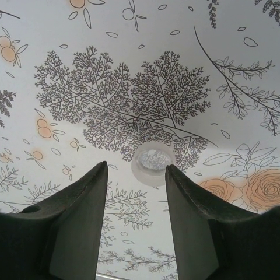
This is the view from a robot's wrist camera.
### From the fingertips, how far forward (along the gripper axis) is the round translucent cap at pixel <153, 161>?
0.019m.

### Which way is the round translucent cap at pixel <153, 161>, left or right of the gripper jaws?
Right.

